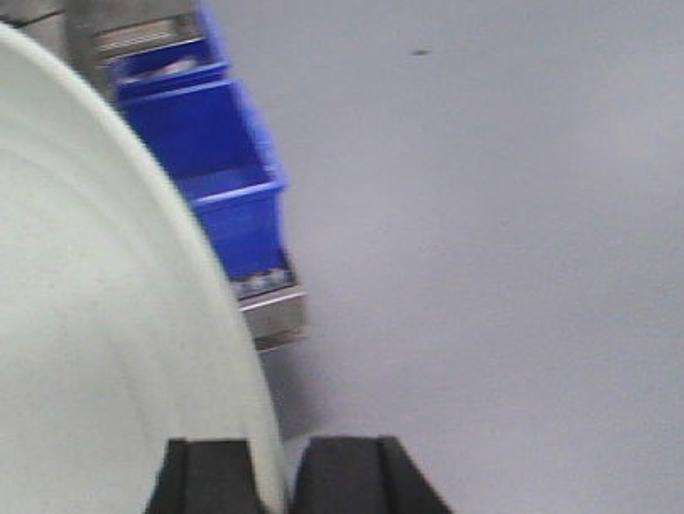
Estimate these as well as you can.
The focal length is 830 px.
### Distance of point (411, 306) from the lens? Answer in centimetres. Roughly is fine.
142 centimetres

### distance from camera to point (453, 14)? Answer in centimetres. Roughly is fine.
182 centimetres

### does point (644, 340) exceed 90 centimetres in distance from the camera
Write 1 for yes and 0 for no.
1

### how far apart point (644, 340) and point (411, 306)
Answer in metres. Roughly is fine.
0.36 metres

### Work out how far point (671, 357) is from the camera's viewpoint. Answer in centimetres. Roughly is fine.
132 centimetres

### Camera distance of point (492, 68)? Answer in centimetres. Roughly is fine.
172 centimetres

